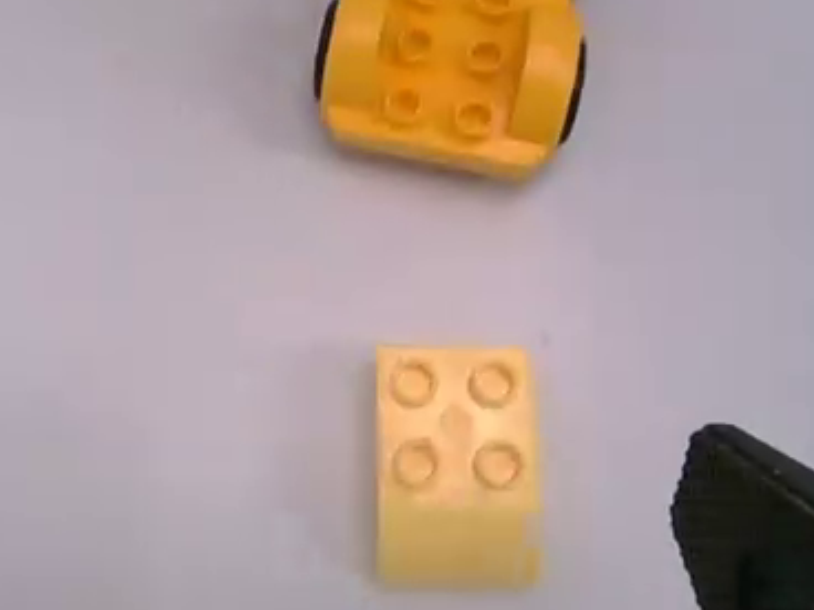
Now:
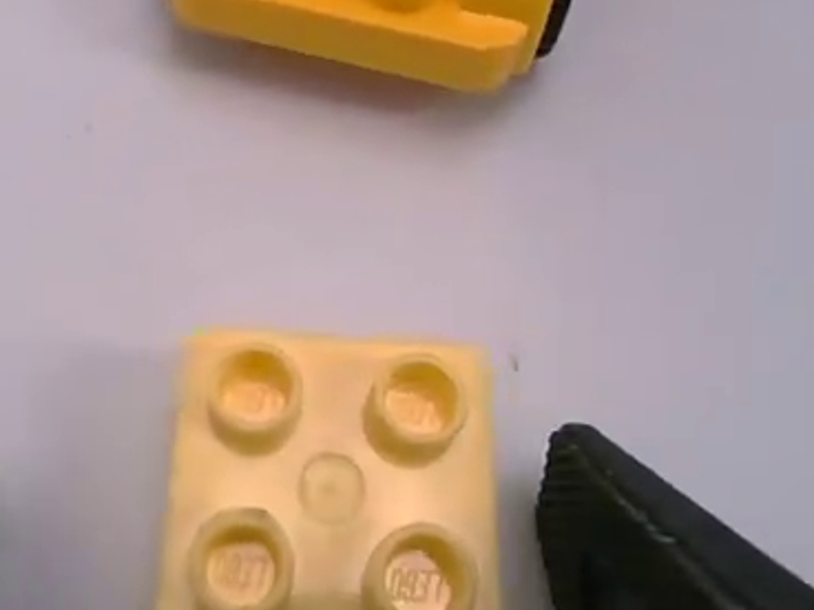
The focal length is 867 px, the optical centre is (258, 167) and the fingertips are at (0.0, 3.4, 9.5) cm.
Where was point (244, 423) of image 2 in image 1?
[409, 395]
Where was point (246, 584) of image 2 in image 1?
[420, 469]
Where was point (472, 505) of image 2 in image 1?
[522, 428]
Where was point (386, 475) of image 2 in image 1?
[480, 416]
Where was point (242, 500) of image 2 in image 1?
[413, 432]
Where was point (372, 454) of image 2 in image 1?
[474, 406]
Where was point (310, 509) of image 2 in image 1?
[447, 434]
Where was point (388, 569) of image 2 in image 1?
[484, 459]
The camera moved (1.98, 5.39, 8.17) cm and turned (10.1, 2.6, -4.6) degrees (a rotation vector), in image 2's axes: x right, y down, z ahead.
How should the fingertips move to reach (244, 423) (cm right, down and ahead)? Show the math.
In image 1: (409, 395)
Lens distortion: small
Corrected for the turn = (409, 395) rotated by (-10.1, -2.6, 4.6) degrees = (351, 577)
Disparity in y = 577 − 423 = 154 px
Pixels from centre = 577 − 167 = 410 px
Depth = (focal length × move down − pixels from centre × move ahead) / disparity = (867 × 5.39 − 410 × 8.17) / 154 = (4673.13 − 3349.7) / 154 = 1323.43 / 154 = 8.6 cm
Right of the camera = (x − centre x) × depth / focal length = (244 − 258) × 8.6 / 867 = -0.1 cm
Down from the camera = (y − centre y) × depth / focal length = (423 − 167) × 8.6 / 867 = 2.5 cm
From the fingertips = (right, down, depth) − fingertips = (-0.1, 2.5, 8.6) − (0.0, 3.4, 9.5) = (-0.1, -0.9, -0.9) cm
Would closing now pinch that exact spot? maybe
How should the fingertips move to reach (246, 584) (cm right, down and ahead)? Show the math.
In image 1: (420, 469)
Lens distortion: small
Corrected for the turn = (420, 469) rotated by (-10.1, -2.6, 4.6) degrees = (358, 662)
Disparity in x = 358 − 246 = 112 px
Pixels from centre = 358 − 258 = 100 px
Depth = (focal length × move right − pixels from centre × move ahead) / disparity = (867 × 1.98 − 100 × 8.17) / 112 = (1716.66 − 817) / 112 = 899.66 / 112 = 8.0 cm
Right of the camera = (x − centre x) × depth / focal length = (246 − 258) × 8.0 / 867 = -0.1 cm
Down from the camera = (y − centre y) × depth / focal length = (584 − 167) × 8.0 / 867 = 3.8 cm
From the fingertips = (right, down, depth) − fingertips = (-0.1, 3.8, 8.0) − (0.0, 3.4, 9.5) = (-0.1, 0.4, -1.5) cm
Would closing now pinch that exact spot? yes
